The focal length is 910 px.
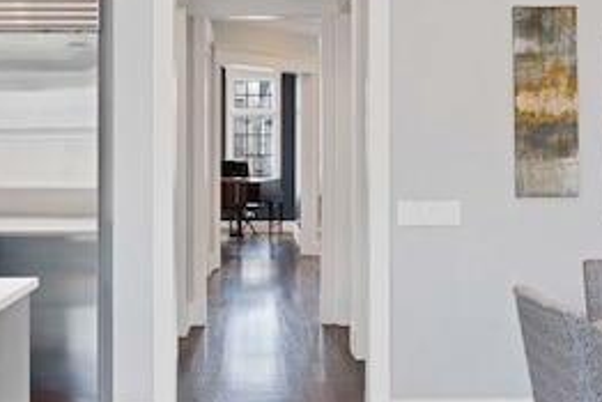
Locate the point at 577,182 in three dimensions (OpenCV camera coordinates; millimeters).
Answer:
(1300, -89, 4294)

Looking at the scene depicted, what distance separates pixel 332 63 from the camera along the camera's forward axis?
713 centimetres

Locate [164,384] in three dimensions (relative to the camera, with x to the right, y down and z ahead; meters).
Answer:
(-0.63, 0.84, 4.20)

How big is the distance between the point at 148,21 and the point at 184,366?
97.1 inches

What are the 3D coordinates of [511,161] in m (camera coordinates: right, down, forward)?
(0.99, -0.19, 4.28)

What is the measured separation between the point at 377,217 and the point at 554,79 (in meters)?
1.05

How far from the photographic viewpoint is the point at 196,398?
4980mm

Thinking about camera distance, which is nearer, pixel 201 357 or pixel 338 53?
pixel 201 357

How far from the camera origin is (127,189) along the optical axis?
4.14 metres

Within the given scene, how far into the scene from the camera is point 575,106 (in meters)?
4.27

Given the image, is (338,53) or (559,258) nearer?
(559,258)

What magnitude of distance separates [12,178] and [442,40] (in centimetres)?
206

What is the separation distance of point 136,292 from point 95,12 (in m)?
1.29

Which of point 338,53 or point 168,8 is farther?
point 338,53

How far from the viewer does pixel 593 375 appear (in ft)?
7.84

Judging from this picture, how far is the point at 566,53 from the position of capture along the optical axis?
4.24 metres

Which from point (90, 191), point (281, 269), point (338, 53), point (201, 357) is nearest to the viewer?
point (90, 191)

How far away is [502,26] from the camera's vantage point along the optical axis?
4238 mm

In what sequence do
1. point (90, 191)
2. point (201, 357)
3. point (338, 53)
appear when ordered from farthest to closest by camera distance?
point (338, 53)
point (201, 357)
point (90, 191)

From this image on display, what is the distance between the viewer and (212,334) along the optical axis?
675cm

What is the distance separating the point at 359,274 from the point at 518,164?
78.4 inches

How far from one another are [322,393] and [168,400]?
3.78ft

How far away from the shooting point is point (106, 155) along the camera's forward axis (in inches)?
162
